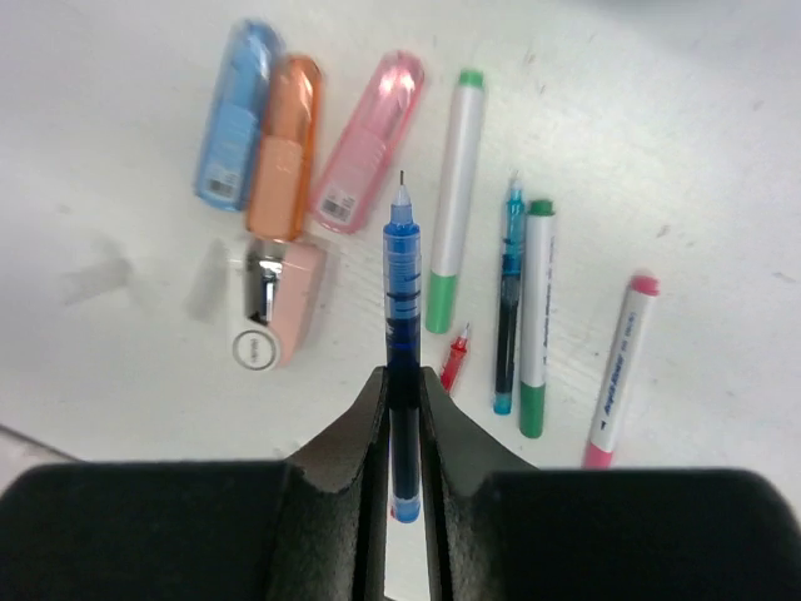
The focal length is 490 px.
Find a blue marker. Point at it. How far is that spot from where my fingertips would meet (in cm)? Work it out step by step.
Where the fingertips would meet: pixel (405, 367), depth ≈ 14.9 cm
Blue marker: pixel (227, 162), depth ≈ 22.9 cm
Ahead = object depth − fingertip depth = 22.9 − 14.9 = 8.0 cm
Right of the fingertips ≈ -8.4 cm
Down from the fingertips ≈ -8.6 cm
Distance = √(ahead² + right² + down²) = √(8.0² + (-8.4)² + (-8.6)²) = 14.4 cm
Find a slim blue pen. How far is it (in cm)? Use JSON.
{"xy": [402, 232], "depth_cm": 12.0}
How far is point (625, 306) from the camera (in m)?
0.244
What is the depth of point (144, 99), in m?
0.238
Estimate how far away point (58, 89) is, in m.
0.240
